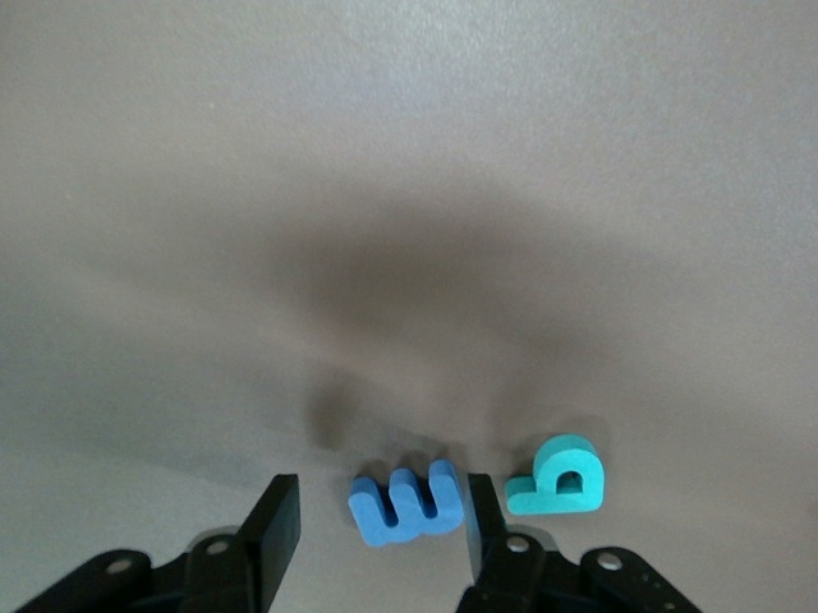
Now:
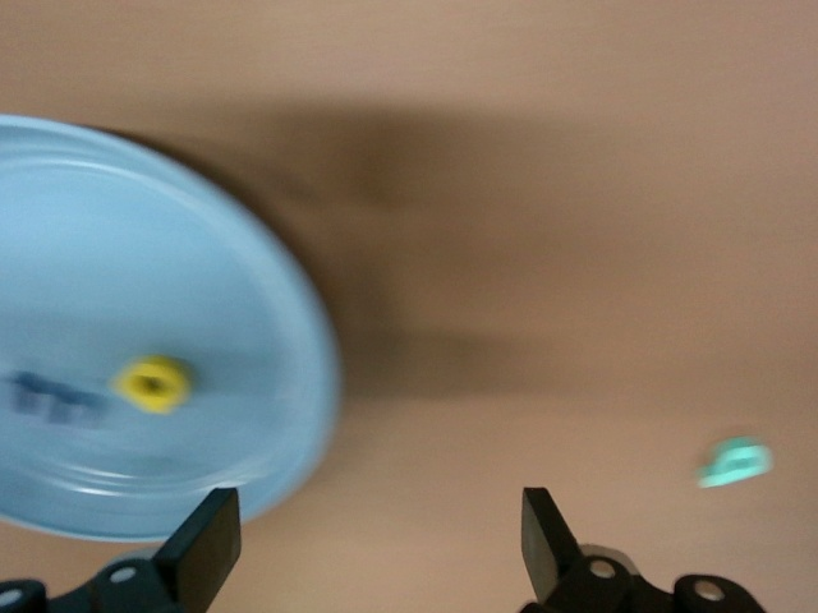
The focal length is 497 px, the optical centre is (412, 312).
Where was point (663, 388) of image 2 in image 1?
[455, 293]
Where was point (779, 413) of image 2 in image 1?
[640, 413]
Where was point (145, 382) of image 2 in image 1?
out of view
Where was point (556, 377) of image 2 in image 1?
[267, 197]
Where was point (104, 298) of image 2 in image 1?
out of view
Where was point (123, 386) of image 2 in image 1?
out of view
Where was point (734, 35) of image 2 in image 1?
out of view
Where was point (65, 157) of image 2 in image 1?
out of view
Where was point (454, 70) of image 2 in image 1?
out of view
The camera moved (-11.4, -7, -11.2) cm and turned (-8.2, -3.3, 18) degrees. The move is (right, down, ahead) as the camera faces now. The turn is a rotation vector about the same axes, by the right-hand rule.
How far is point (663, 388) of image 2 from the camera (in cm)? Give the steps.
In image 1: (455, 293)
Lens distortion: small
Without the rotation = (455, 293) rotated by (8.2, 3.3, -18) degrees = (465, 204)
Parallax in x = 465 - 663 = -198 px
Pixels from centre = 465 - 412 = 53 px
Depth = (focal length · move right - pixels from centre · move ahead) / parallax = (497 · (-11.4) - 53 · (-11.2)) / (-198) = (-5665.8 - (-593.6)) / (-198) = -5072.2 / (-198) = 25.6 cm
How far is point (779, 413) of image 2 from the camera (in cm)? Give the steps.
In image 1: (640, 413)
Lens distortion: small
Without the rotation = (640, 413) rotated by (8.2, 3.3, -18) degrees = (683, 263)
Parallax in y = 263 - 413 = -150 px
Pixels from centre = 263 - 312 = -49 px
Depth = (focal length · move down - pixels from centre · move ahead) / parallax = (497 · (-7) - (-49) · (-11.2)) / (-150) = (-3479 - 548.8) / (-150) = -4027.8 / (-150) = 26.9 cm
